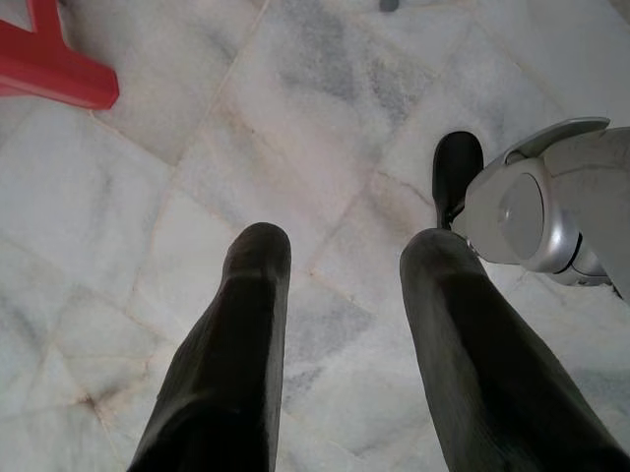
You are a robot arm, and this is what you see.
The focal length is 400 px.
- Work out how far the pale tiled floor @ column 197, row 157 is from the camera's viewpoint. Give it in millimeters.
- Looks like 643 millimeters.
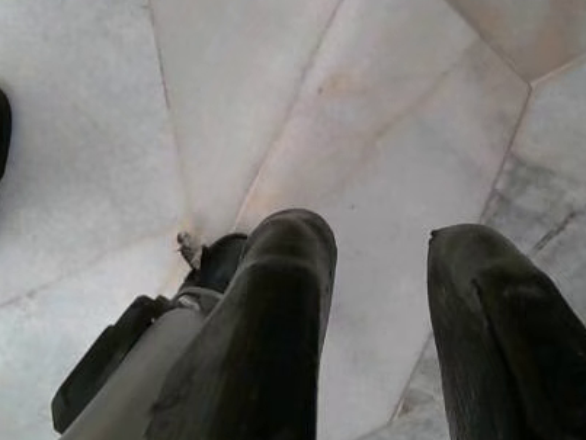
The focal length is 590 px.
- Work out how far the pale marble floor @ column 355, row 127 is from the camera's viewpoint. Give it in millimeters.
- Looks like 632 millimeters.
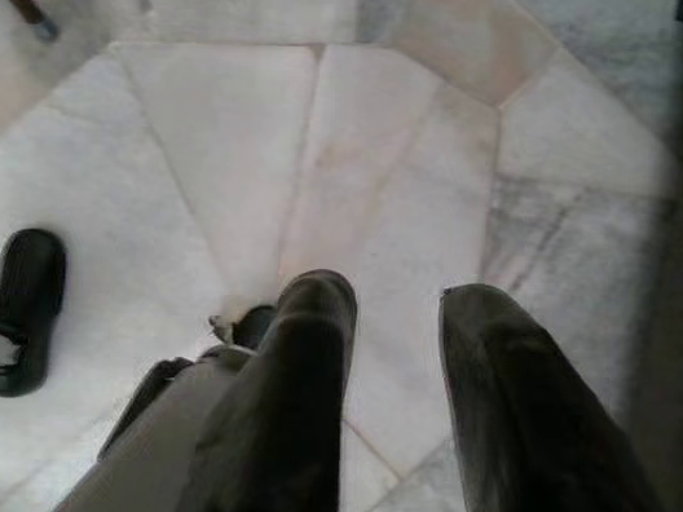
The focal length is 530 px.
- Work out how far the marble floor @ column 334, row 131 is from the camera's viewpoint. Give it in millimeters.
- Looks like 630 millimeters.
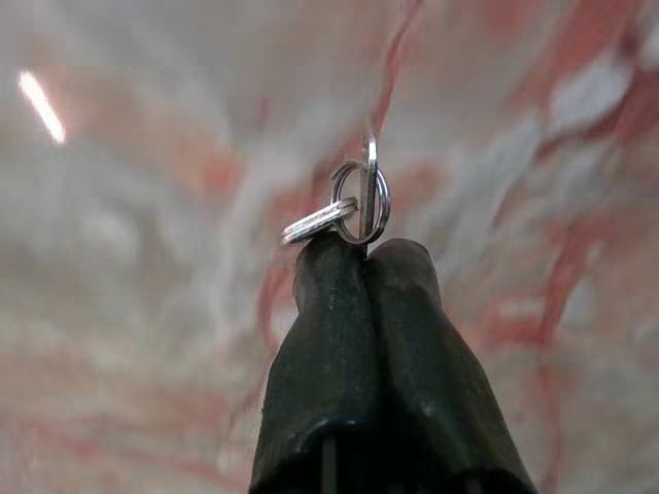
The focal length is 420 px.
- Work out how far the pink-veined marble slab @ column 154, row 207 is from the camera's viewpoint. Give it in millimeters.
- Looks like 197 millimeters.
